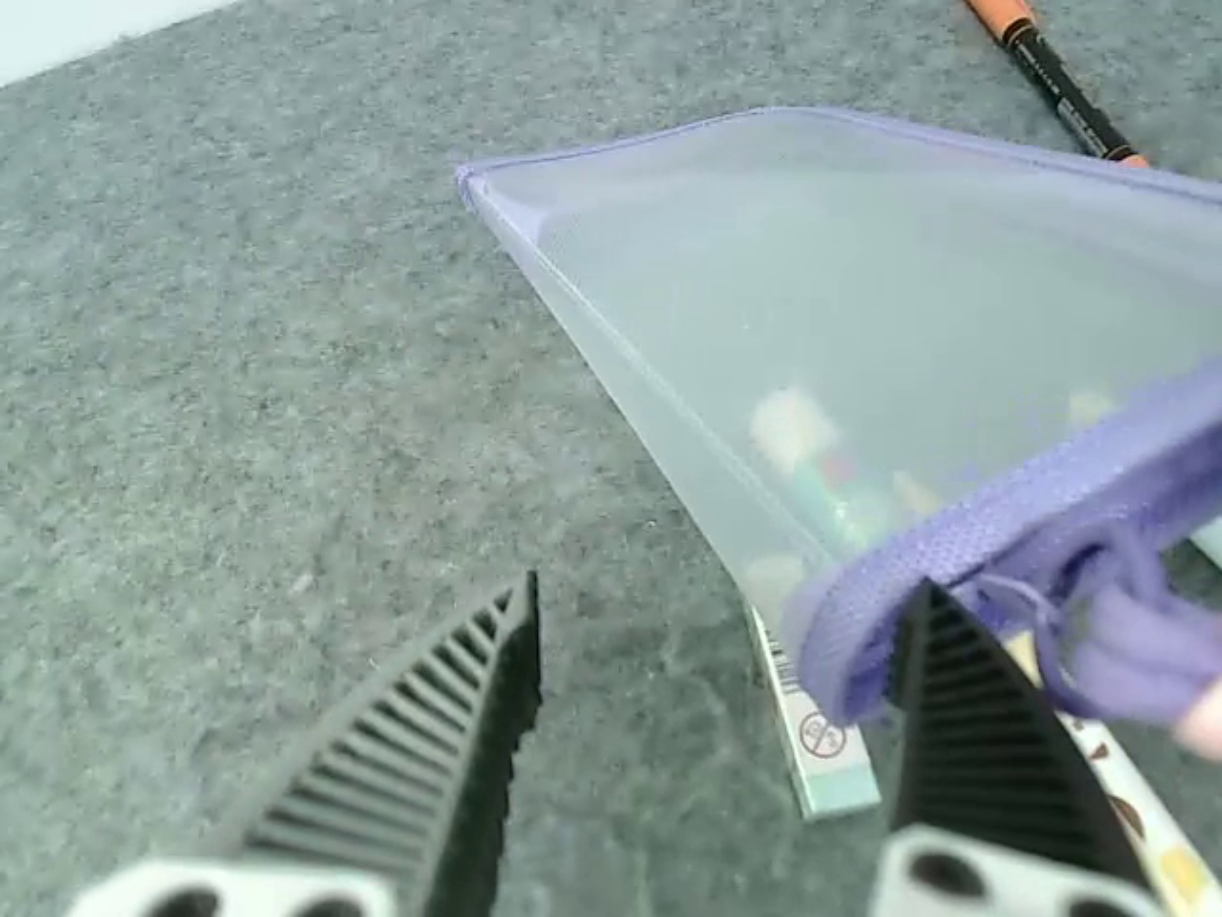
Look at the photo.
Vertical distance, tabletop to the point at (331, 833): 5 in.
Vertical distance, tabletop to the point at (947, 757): 5 in.
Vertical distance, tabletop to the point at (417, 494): 0 in.
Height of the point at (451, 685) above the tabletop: 4 in.
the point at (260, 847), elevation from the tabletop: 5 in.
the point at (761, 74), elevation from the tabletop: 0 in.
